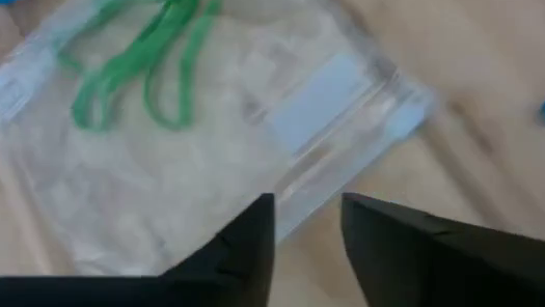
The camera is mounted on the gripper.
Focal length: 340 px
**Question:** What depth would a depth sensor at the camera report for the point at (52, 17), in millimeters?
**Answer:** 174 mm.

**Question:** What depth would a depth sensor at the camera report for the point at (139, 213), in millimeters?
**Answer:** 153 mm.

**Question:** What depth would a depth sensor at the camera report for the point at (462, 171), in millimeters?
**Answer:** 130 mm.

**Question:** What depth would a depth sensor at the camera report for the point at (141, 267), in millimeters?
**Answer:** 150 mm.

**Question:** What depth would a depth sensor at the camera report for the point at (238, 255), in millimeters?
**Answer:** 64 mm.

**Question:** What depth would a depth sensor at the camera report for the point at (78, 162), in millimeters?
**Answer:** 162 mm.

